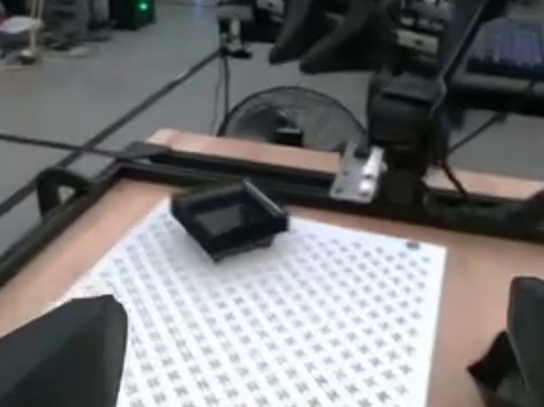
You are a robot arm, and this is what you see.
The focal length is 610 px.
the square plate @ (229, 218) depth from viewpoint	16.7 inches
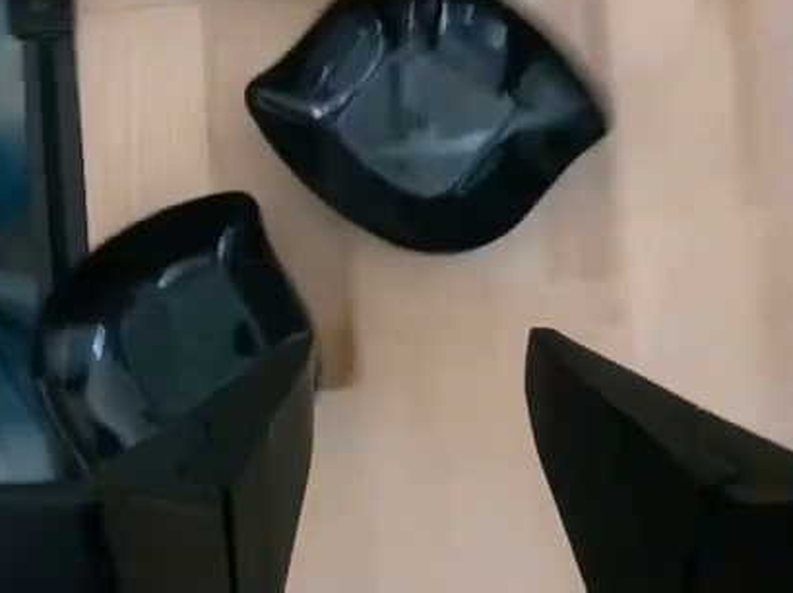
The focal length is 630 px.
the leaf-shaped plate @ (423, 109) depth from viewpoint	7.4 inches
